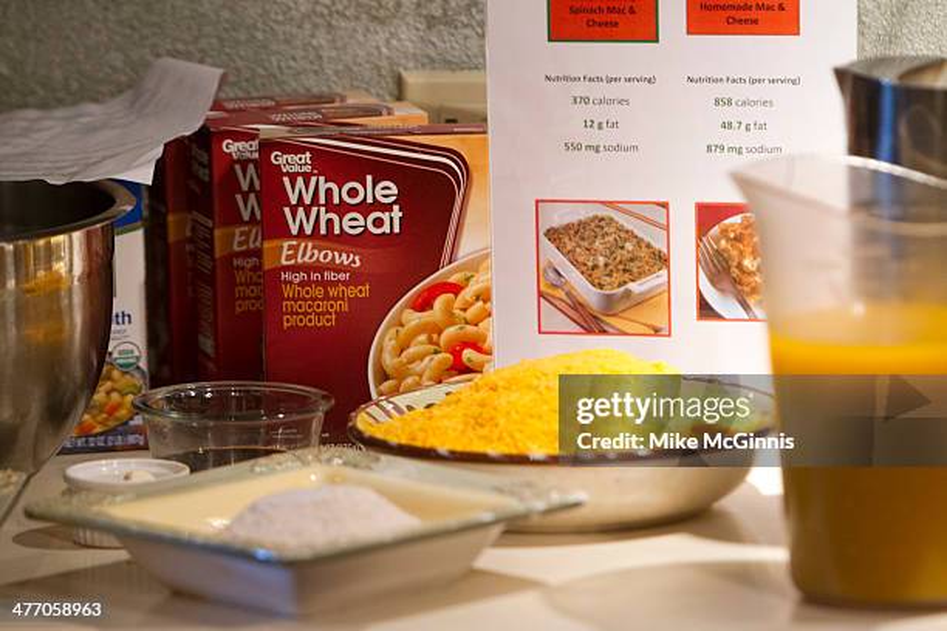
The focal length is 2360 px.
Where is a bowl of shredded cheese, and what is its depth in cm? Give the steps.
Pixel: (533, 443)
Endpoints: (362, 405), (734, 486)
Size in pixels = √((734 − 362)² + (486 − 405)²) = 381 px
Physical size ≈ 18.5 cm
Depth = focal length × physical size / size in pixels = 2360 × 18.5 / 381 = 114.6 cm
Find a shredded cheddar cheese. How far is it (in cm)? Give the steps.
Pixel: (503, 405)
Endpoints: (367, 433), (664, 365)
Size in pixels = √((664 − 367)² + (433 − 365)²) = 305 px
Physical size ≈ 15.1 cm
Depth = focal length × physical size / size in pixels = 2360 × 15.1 / 305 = 116.8 cm
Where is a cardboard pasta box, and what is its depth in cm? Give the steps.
Pixel: (375, 259)
Endpoints: (344, 441), (384, 132)
Size in pixels = √((384 − 344)² + (441 − 132)²) = 312 px
Physical size ≈ 17.5 cm
Depth = focal length × physical size / size in pixels = 2360 × 17.5 / 312 = 132.4 cm
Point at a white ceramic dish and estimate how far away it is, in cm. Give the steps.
Pixel: (305, 569)
Endpoints: (31, 514), (579, 500)
Size in pixels = √((579 − 31)² + (514 − 500)²) = 548 px
Physical size ≈ 24.4 cm
Depth = focal length × physical size / size in pixels = 2360 × 24.4 / 548 = 105.1 cm
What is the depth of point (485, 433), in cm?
114.4
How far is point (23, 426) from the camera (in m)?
1.153
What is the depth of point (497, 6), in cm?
124.6
